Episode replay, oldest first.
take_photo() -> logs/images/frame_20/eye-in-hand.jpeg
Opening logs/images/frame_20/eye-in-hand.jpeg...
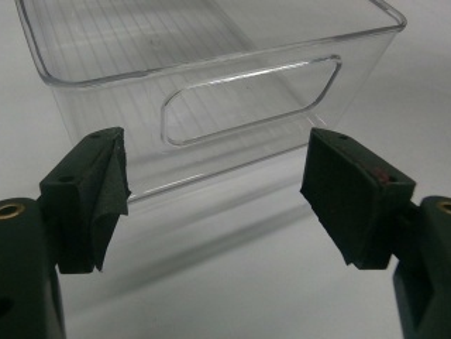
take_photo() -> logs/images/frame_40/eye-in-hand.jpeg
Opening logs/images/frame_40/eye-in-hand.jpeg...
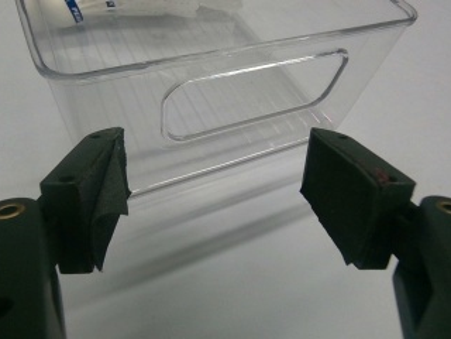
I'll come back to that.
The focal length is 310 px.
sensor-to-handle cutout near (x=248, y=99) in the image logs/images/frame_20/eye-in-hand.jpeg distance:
0.216 metres
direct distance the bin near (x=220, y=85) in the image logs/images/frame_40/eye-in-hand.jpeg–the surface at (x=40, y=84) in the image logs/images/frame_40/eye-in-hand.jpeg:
0.118 metres
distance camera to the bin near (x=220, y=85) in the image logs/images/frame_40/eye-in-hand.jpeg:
0.212 metres
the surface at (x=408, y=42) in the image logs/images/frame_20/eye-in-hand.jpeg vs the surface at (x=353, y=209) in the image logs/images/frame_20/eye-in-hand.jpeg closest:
the surface at (x=353, y=209) in the image logs/images/frame_20/eye-in-hand.jpeg
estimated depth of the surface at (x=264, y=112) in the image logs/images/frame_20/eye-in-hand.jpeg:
0.212 metres
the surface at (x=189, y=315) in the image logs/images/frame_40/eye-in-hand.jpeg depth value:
0.128 metres
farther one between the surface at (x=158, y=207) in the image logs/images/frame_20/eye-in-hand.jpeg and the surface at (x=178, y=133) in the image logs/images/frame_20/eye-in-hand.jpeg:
the surface at (x=178, y=133) in the image logs/images/frame_20/eye-in-hand.jpeg
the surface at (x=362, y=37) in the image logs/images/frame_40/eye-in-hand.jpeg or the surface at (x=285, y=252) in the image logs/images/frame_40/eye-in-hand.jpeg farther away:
the surface at (x=285, y=252) in the image logs/images/frame_40/eye-in-hand.jpeg
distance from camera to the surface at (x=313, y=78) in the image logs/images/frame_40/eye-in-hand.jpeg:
0.237 metres
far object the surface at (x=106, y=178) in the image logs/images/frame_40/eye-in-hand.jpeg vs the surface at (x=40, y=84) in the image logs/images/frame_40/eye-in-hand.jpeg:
the surface at (x=40, y=84) in the image logs/images/frame_40/eye-in-hand.jpeg
